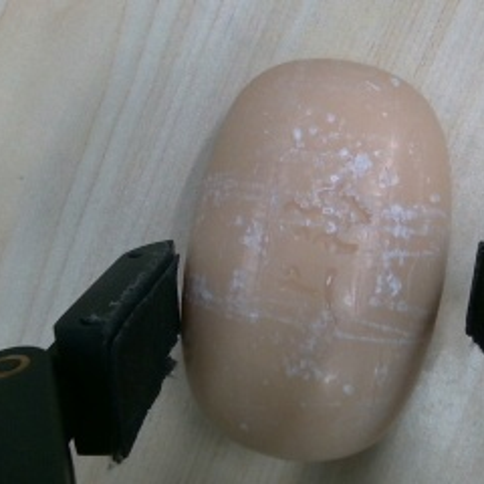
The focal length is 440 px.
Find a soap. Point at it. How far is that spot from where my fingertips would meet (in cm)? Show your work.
Where the fingertips would meet: pixel (323, 271), depth ≈ 11.4 cm
Soap: pixel (317, 259), depth ≈ 8.8 cm
Ahead = object depth − fingertip depth = 8.8 − 11.4 = -2.6 cm
Right of the fingertips ≈ -0.3 cm
Down from the fingertips ≈ -0.4 cm
Straight-line distance = √(ahead² + right² + down²) = √((-2.6)² + (-0.3)² + (-0.4)²) = 2.6 cm
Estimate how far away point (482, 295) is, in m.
0.090
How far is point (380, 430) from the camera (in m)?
0.098
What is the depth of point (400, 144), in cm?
9.0
